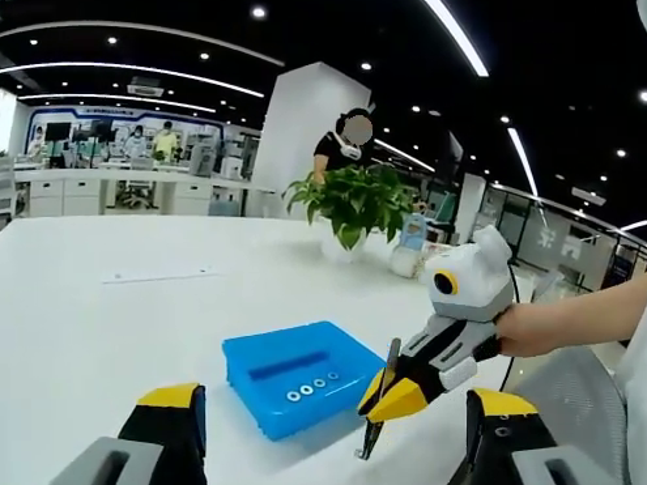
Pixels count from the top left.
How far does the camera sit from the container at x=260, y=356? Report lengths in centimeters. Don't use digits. thirty-two centimetres
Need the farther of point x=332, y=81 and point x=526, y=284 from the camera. point x=332, y=81
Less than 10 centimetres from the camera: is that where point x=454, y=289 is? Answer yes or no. no
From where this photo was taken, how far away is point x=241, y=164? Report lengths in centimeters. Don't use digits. three hundred forty-six centimetres
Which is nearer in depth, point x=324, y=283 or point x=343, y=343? point x=343, y=343
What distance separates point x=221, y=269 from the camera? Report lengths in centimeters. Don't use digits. sixty-one centimetres
